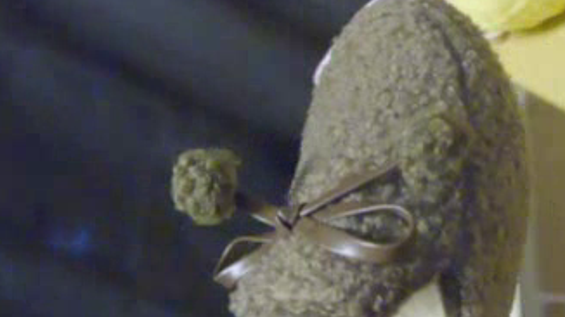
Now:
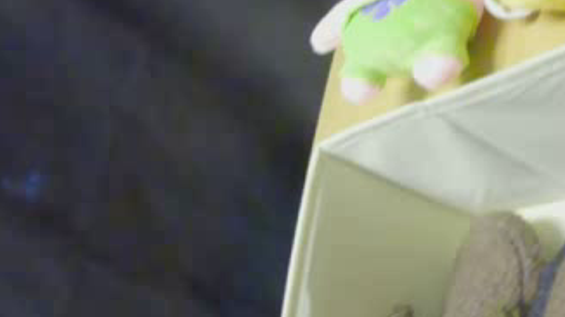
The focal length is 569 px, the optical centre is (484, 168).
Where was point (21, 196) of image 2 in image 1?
[75, 251]
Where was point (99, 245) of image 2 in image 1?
[154, 287]
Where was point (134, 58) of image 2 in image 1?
[160, 113]
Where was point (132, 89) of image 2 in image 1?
[163, 142]
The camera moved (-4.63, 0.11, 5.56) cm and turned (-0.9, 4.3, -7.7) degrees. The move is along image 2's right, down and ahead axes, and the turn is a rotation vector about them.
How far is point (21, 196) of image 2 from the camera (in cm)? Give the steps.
Same point in image 1: (75, 251)
Lens distortion: too large to triangulate
Depth by eye ≈ 59.8 cm
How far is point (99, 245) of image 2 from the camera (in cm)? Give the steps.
Same point in image 1: (154, 287)
Lens distortion: too large to triangulate
Depth by eye ≈ 68.4 cm
